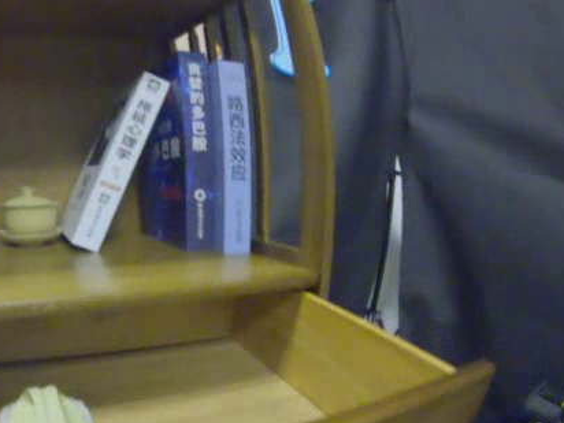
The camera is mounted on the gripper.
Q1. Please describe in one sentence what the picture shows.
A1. Three books with Chinese characters on their spines stand on a wooden shelf above an open drawer, with dark fabric hanging to the right.

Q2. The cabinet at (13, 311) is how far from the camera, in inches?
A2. 10.1

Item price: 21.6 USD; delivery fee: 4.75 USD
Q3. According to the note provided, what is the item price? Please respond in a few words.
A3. 21.6 USD

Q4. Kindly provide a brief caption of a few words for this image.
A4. Books above an open wooden drawer

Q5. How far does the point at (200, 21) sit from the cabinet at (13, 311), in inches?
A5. 21.1

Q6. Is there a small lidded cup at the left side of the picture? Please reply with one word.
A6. Yes

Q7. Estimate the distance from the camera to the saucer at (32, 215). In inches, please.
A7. 18.5

